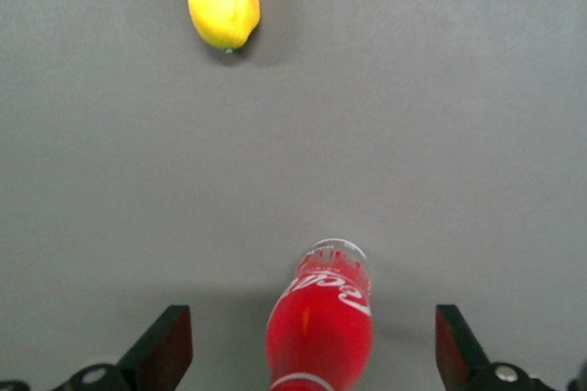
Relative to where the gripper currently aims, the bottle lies 0.4 cm to the right and 1.2 cm down.
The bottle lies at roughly 15.9 cm from the camera.
